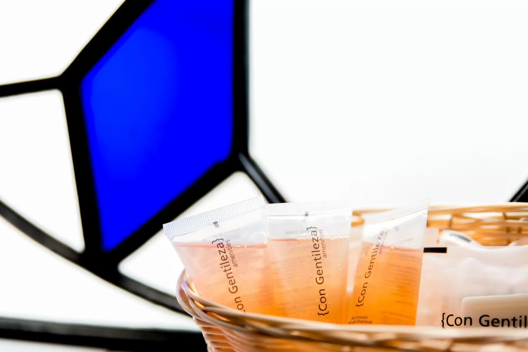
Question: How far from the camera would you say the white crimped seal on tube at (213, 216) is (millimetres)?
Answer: That's 199 millimetres.

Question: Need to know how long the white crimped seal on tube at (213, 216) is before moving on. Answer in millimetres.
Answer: My estimate is 40 millimetres.

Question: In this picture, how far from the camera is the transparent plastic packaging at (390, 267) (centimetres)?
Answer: Looks like 19.6 centimetres.

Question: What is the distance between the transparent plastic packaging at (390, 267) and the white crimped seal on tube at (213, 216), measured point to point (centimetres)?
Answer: That's roughly 7.0 centimetres.

